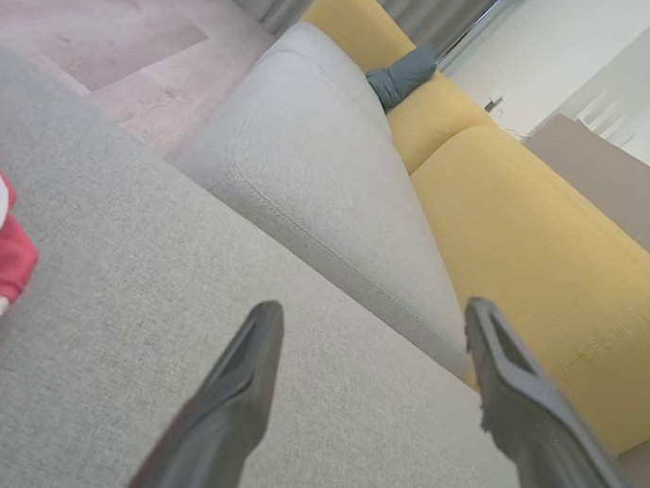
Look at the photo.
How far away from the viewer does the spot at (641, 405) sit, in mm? It's roughly 714 mm from the lens.
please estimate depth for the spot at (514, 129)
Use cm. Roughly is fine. It's roughly 199 cm from the lens.
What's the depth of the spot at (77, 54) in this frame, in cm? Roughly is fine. Around 126 cm.
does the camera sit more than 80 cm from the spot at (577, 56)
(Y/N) Y
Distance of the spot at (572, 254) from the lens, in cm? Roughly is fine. The depth is 83 cm.
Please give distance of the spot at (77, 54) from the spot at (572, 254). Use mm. Straight line: 1280 mm.
